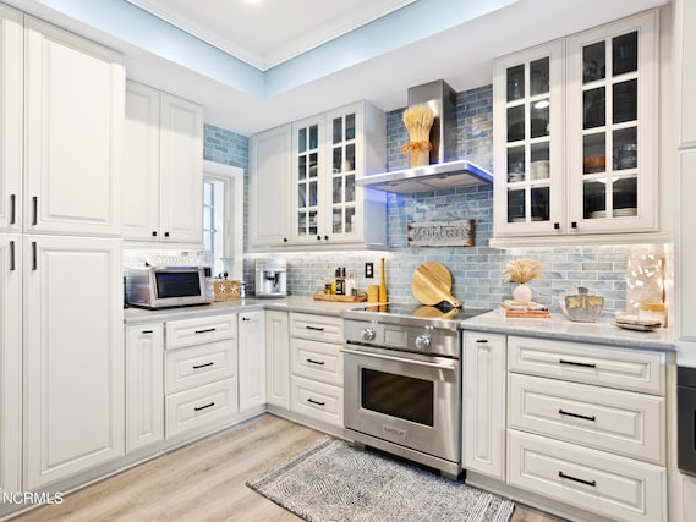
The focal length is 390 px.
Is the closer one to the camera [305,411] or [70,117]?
[70,117]

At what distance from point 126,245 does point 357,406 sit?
199 cm

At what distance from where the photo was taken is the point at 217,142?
3795 millimetres

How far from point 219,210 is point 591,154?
3186 millimetres

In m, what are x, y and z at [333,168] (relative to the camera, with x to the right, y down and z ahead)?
(-0.13, -0.79, 3.35)

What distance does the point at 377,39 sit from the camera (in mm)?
2486

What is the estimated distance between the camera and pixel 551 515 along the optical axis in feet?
6.64

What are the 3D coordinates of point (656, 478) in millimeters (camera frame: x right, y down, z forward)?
(1345, 950, 1727)

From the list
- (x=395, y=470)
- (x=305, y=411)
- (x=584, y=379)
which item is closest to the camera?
(x=584, y=379)

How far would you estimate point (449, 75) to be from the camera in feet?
8.96

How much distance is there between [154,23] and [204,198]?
65.7 inches

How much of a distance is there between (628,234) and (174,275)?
9.63ft

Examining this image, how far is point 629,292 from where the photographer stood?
7.48 feet

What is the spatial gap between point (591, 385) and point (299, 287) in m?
2.69

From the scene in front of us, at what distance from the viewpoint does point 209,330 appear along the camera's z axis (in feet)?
9.47

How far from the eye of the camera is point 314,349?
2967 millimetres

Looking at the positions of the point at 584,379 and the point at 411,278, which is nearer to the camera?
the point at 584,379

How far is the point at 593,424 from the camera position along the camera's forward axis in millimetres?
1869

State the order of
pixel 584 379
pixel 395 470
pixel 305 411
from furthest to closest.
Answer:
pixel 305 411 > pixel 395 470 > pixel 584 379

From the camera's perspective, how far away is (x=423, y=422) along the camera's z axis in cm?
238

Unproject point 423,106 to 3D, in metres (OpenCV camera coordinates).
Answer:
(0.54, -1.09, 2.80)

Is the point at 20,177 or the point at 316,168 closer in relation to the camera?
the point at 20,177

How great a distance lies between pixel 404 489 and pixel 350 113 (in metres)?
2.72
